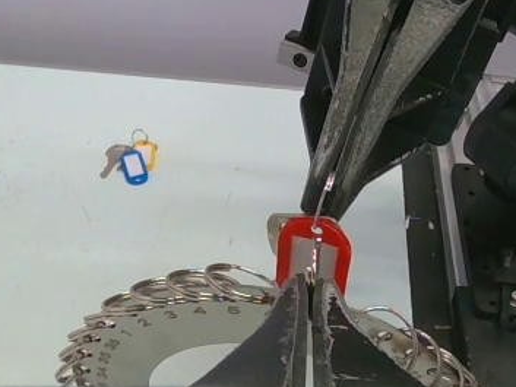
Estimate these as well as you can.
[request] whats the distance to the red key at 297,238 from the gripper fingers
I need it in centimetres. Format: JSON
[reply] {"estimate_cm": 2.3}
